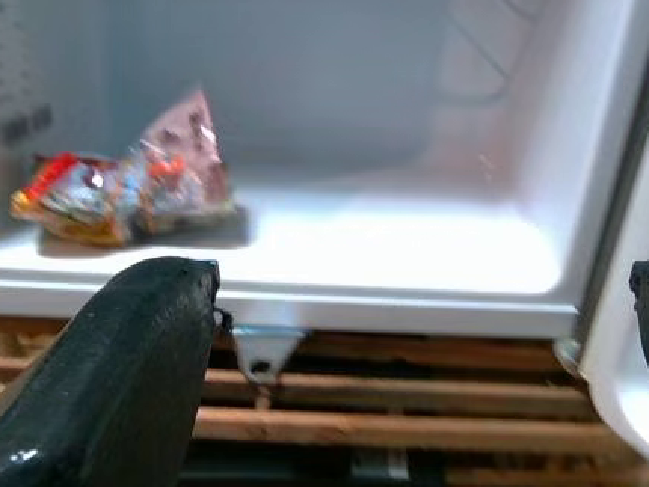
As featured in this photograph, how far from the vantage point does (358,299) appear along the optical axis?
0.35m

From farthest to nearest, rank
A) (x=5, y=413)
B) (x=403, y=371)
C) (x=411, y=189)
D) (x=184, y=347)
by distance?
1. (x=411, y=189)
2. (x=403, y=371)
3. (x=184, y=347)
4. (x=5, y=413)

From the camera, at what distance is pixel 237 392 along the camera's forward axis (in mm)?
342

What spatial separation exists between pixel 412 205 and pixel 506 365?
0.14 metres

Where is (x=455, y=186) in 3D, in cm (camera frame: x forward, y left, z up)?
(47.3, -10.2, 4.5)

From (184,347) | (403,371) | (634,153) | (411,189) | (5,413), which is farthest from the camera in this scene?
(411,189)

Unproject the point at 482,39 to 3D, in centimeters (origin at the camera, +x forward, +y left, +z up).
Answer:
(45.5, -12.1, 15.8)

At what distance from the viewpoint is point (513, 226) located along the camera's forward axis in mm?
417

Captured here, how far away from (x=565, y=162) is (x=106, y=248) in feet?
0.90

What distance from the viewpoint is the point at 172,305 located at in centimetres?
8.2

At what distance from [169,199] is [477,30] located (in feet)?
0.86

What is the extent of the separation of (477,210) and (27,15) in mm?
319

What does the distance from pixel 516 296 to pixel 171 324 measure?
298 mm

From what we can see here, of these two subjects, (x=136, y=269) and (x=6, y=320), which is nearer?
(x=136, y=269)

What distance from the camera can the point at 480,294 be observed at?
1.153 feet

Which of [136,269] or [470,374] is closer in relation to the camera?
[136,269]

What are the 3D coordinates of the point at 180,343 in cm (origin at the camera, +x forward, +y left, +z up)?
(8.5, 1.9, -1.3)

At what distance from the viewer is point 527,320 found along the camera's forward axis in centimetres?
34.1

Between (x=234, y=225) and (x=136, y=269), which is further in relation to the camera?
(x=234, y=225)

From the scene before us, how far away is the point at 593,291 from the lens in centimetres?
32.7

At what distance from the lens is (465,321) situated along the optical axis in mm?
347

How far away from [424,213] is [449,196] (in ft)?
0.11

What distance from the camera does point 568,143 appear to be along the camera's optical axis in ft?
1.13
